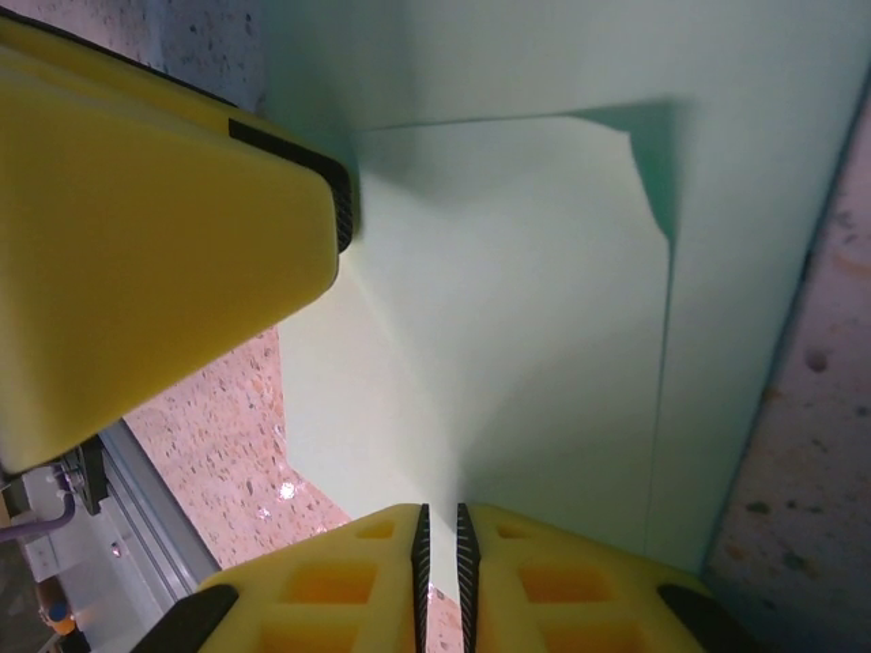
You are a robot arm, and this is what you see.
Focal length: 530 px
**Question:** alignment move for the paper at (x=477, y=359)?
(A) right: 0.005 m and up: 0.031 m
(B) right: 0.005 m and down: 0.031 m
**Answer:** (A) right: 0.005 m and up: 0.031 m

**Question:** Quick one: depth of the paper at (x=477, y=359)?
(A) 0.083 m
(B) 0.156 m
**Answer:** (A) 0.083 m

